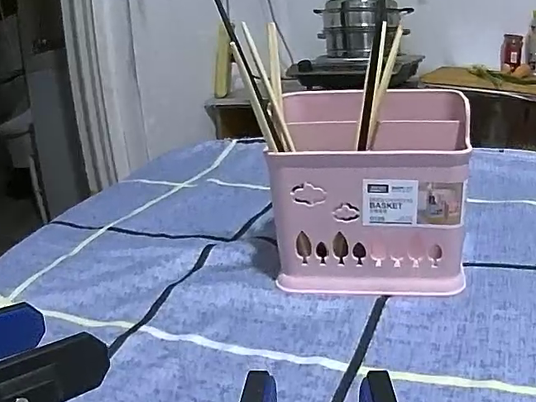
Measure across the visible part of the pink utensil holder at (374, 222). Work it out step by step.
Actual size ~ 13.6 cm
Opposite edges: (272, 192), (465, 192)
Size in the image = 465 - 272 = 193 px
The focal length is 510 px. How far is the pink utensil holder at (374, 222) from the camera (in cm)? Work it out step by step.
Distance = focal length * actual size / size in the image = 510 * 13.6 / 193 = 35.9 cm
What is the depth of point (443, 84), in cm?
122.1
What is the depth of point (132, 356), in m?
0.326
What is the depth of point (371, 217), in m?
0.359
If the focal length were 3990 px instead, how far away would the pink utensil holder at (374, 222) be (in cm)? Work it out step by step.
Distance = focal length * actual size / size in the image = 3990 * 13.6 / 193 = 281.2 cm
